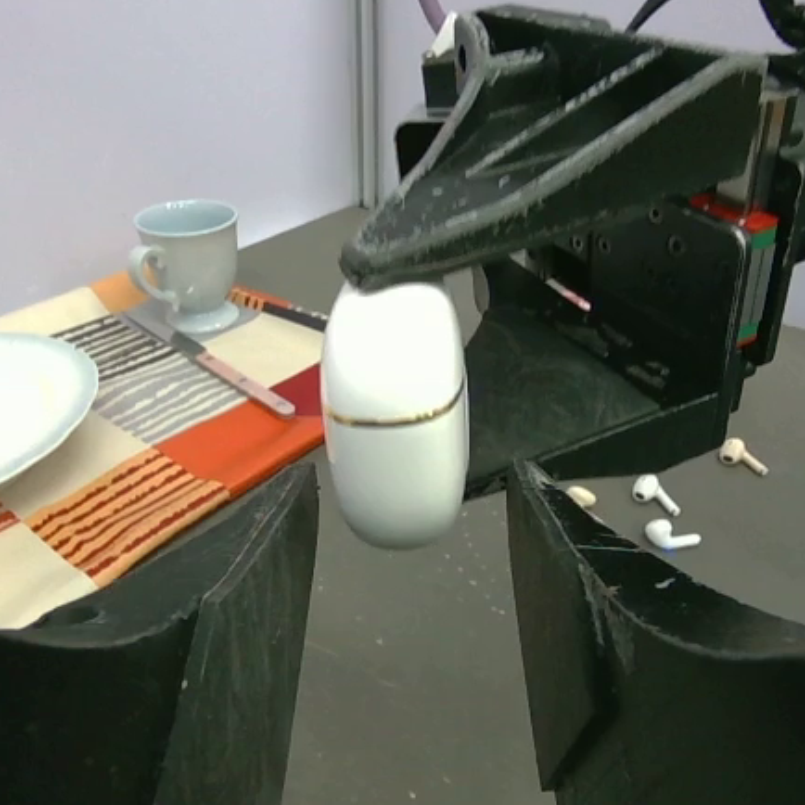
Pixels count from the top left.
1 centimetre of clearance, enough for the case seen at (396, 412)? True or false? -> false
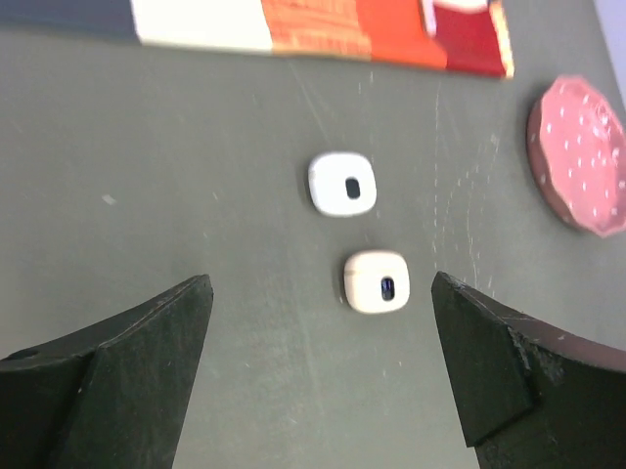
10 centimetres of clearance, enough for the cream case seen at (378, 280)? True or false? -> true
